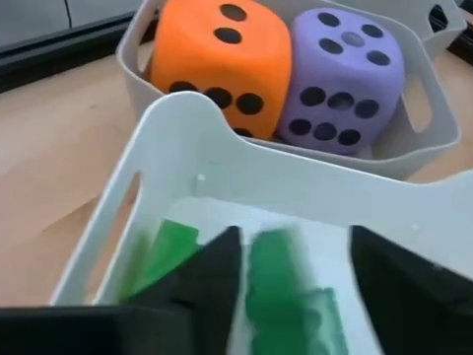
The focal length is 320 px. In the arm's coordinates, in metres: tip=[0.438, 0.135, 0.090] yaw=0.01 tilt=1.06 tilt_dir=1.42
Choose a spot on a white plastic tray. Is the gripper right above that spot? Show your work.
White plastic tray: pixel (220, 181)
Spot straight below the gripper: (239, 313)
Error right in the image ≈ -0.021 m
Error up in the image ≈ 0.069 m
Image right, in the arm's axes = (cos(yaw), sin(yaw)) = (cos(0.01), sin(0.01)) = (1.000, 0.010)
Image up, in the arm's axes = (-sin(yaw), cos(yaw)) = (-0.010, 1.000)
Move = error right × image right + error up × image up = -0.021 × (1.000, 0.010) + 0.069 × (-0.010, 1.000) = (-0.022, 0.069) m
Target = tip + move = (0.438, 0.135) + (-0.022, 0.069) = (0.416, 0.204) m
Length of the move = √((-0.022)² + 0.069²) = 0.072 m
Lined up (within 0.02 m)? 0.072 ≥ 0.02, so no
